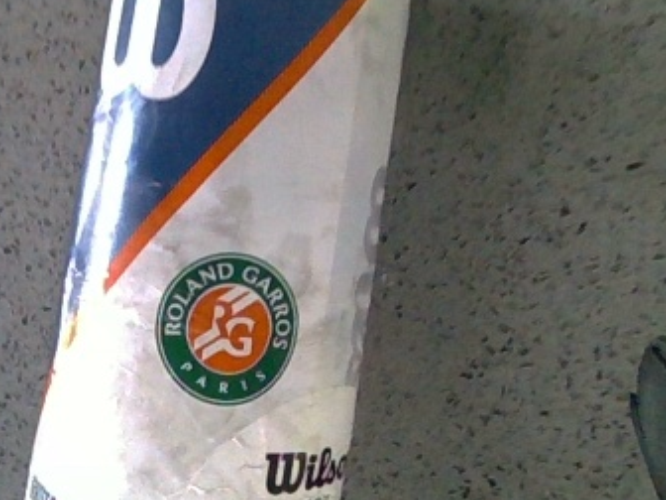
Question: How far vertically does the can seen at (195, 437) sit from the gripper's forward line, in the gripper's own frame?
Answer: Down by 0.054 meters

Question: Checking: how far is the can from my camera right now?
Answer: Around 0.158 meters

Question: With respect to the gripper, is the can located on the left or on the right?
Answer: Left

